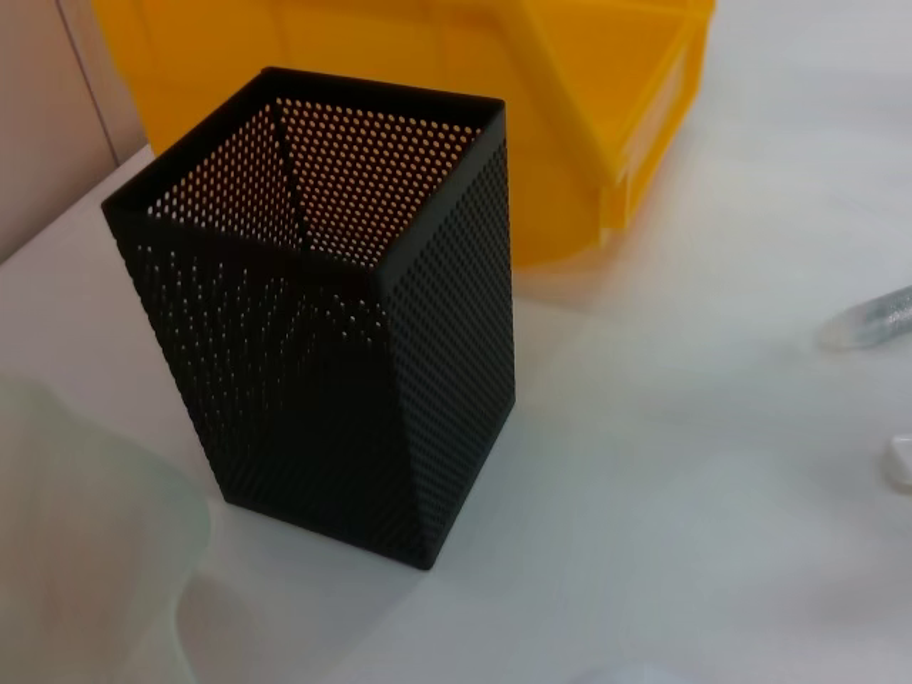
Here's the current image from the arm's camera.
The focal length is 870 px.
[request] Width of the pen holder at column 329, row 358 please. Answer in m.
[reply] The pen holder at column 329, row 358: about 0.101 meters.
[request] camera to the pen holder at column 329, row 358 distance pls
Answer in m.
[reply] 0.197 meters from the camera.
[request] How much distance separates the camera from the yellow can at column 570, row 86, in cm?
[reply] That's 26.5 centimeters.
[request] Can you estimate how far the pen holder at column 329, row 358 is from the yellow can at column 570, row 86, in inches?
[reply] Looks like 4.9 inches.
